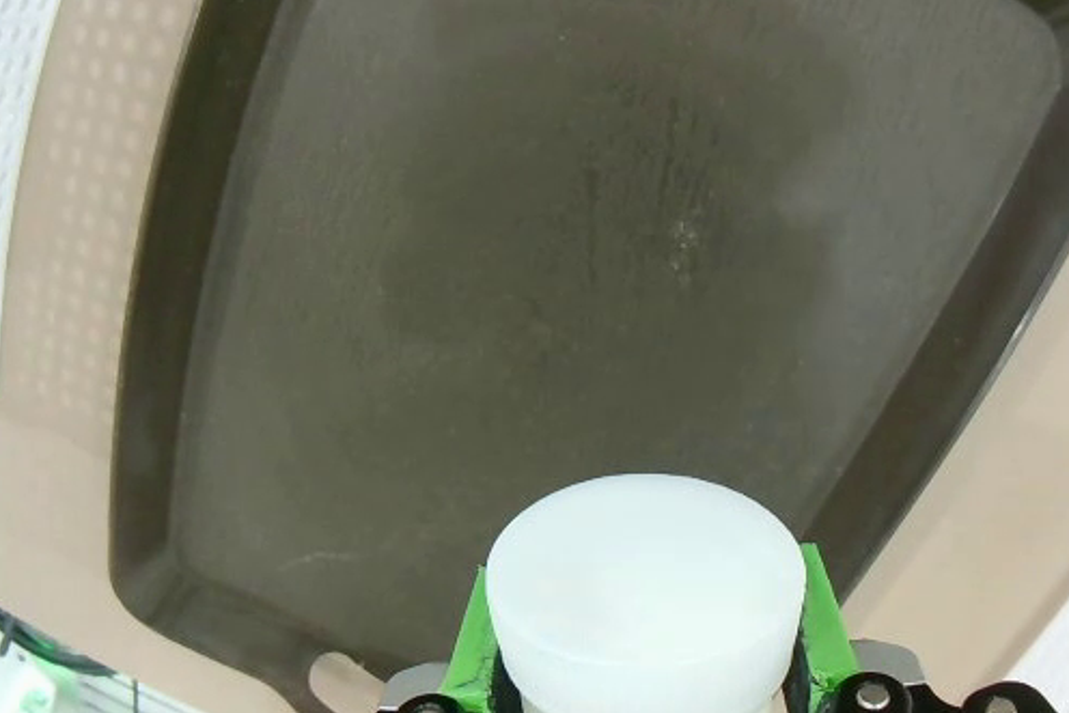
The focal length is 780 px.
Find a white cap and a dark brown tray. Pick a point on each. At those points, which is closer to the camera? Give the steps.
White cap: at (643, 591), depth ≈ 11.8 cm
Dark brown tray: at (550, 190), depth ≈ 24.5 cm
Comparison: 11.8 < 24.5
Answer: white cap
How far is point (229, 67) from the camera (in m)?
0.209
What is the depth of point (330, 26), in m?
0.217
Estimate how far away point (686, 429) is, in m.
0.284
